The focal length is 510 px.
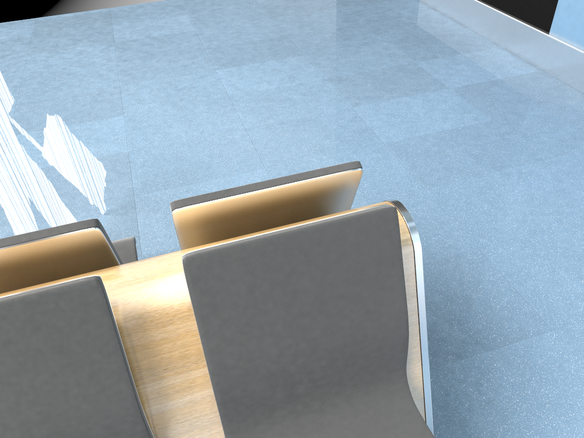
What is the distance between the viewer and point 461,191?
264 centimetres

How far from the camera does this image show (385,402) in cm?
132

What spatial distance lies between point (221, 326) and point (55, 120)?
60.3 inches

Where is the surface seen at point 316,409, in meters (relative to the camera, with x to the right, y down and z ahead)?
(0.06, 0.48, 1.28)

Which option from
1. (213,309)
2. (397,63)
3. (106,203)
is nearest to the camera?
(213,309)

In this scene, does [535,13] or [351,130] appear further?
[535,13]

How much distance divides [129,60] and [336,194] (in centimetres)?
345

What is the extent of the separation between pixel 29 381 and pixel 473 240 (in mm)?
1921

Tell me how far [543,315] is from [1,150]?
2.18m

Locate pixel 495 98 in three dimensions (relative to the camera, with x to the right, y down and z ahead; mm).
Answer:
(1375, -813, 3410)

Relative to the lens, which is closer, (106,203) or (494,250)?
(494,250)

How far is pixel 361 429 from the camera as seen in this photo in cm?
128

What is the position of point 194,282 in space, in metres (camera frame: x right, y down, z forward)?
(-0.20, 0.13, 1.06)

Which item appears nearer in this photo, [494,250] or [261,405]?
[261,405]

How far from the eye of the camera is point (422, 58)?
3973 mm

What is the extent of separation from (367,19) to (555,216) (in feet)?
9.82

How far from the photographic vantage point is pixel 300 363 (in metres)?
1.19

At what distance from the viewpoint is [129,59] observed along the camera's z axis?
4.24 metres

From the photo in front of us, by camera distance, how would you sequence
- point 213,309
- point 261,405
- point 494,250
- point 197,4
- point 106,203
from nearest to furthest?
point 213,309, point 261,405, point 494,250, point 106,203, point 197,4

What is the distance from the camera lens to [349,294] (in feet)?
3.83

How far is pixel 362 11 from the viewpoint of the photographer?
4910 mm

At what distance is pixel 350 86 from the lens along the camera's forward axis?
12.0 feet

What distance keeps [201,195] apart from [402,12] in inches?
169
